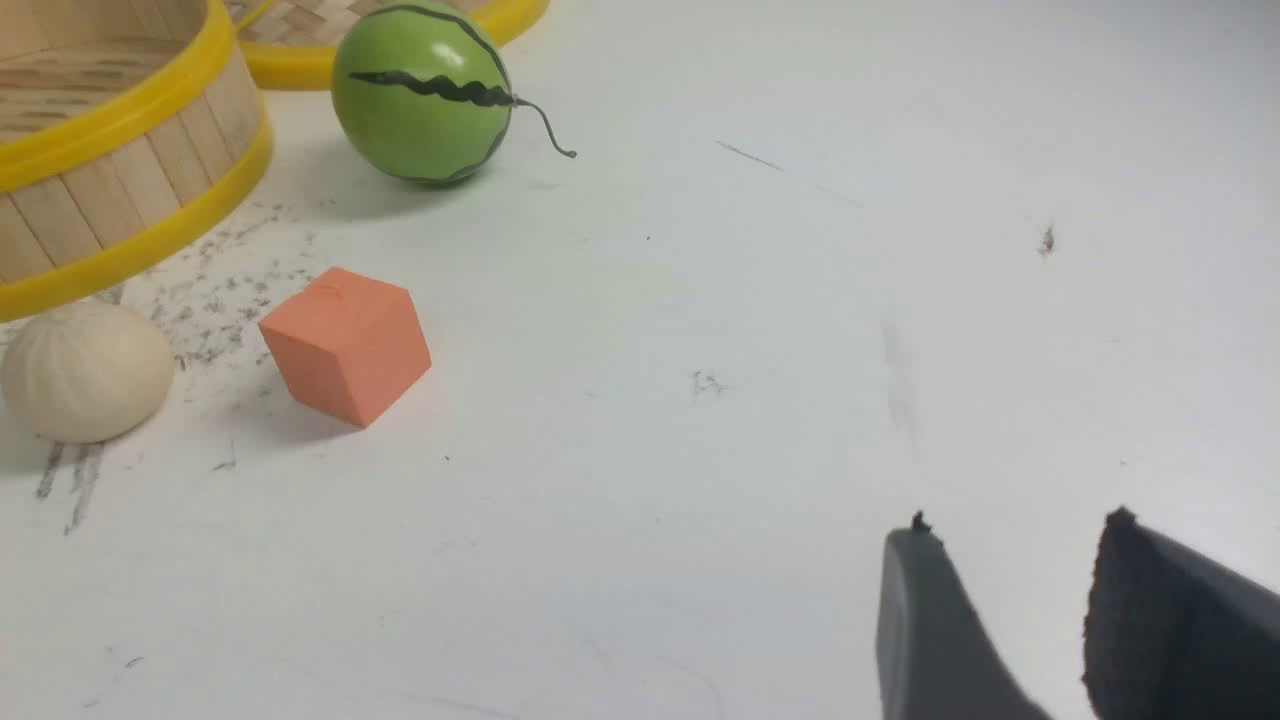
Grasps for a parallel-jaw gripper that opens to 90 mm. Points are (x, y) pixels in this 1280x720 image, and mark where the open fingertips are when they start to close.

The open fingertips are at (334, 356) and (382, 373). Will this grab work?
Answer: No

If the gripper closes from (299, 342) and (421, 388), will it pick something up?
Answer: Yes

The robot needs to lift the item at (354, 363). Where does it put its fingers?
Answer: [[269, 358], [397, 420]]

